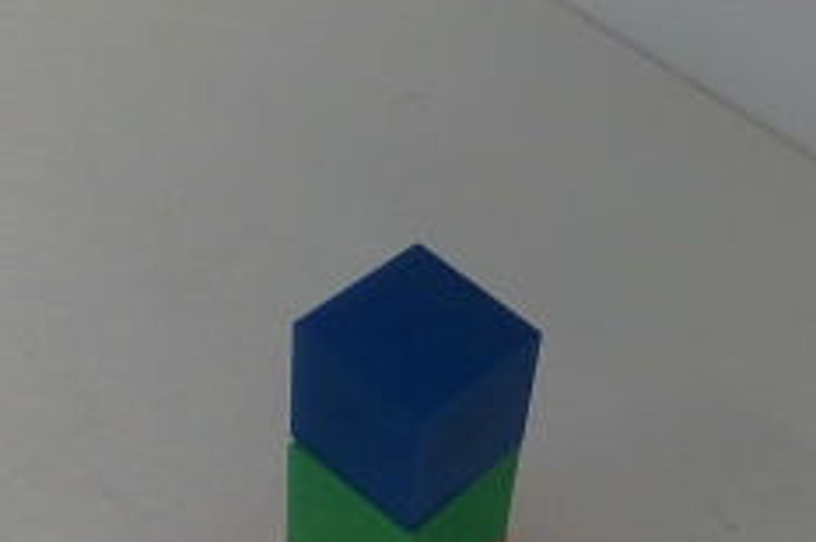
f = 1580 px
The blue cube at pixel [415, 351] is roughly 7.0 cm across.
